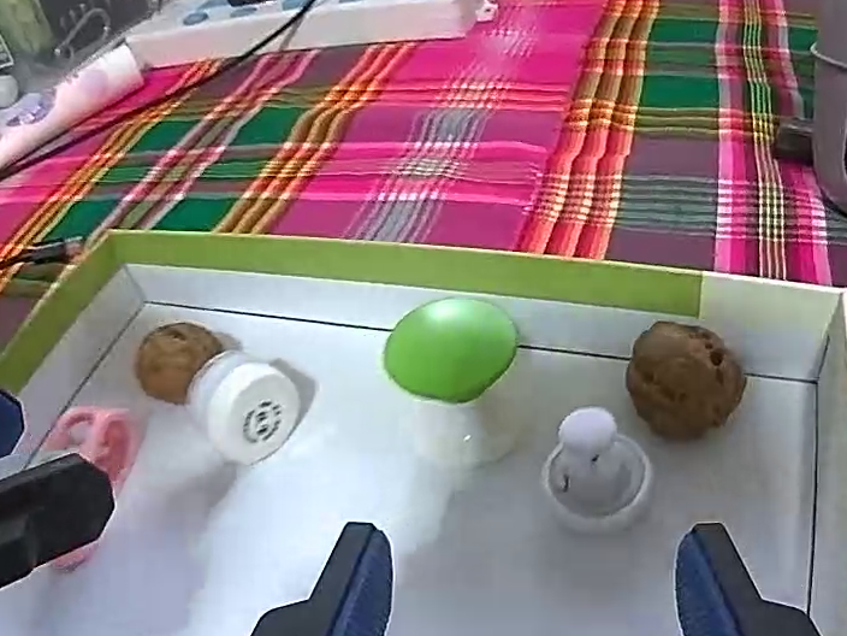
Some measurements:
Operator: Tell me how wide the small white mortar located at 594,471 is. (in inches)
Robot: 1.0
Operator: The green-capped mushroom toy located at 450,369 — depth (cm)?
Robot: 17.5
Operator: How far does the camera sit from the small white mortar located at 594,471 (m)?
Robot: 0.165
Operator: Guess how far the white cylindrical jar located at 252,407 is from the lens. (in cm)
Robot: 18.9
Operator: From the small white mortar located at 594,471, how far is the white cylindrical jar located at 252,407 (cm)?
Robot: 9.3
